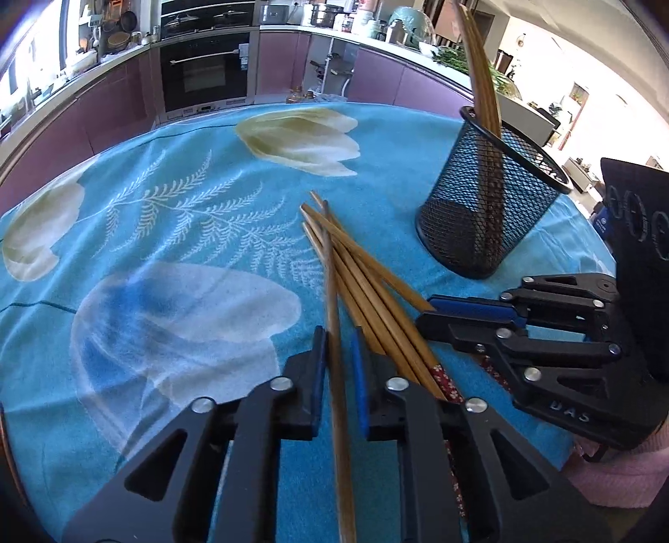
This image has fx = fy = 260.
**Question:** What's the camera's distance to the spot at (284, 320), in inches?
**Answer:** 5.1 inches

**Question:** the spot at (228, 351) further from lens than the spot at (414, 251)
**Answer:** No

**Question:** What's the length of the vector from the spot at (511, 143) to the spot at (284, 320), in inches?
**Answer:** 8.1 inches

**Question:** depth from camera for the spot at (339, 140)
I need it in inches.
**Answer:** 9.5 inches

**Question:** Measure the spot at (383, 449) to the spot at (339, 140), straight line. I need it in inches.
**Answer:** 10.3 inches

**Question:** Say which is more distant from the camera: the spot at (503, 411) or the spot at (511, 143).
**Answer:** The spot at (511, 143)

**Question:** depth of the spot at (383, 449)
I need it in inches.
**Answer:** 3.9 inches

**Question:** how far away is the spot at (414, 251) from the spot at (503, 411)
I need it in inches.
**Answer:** 4.9 inches

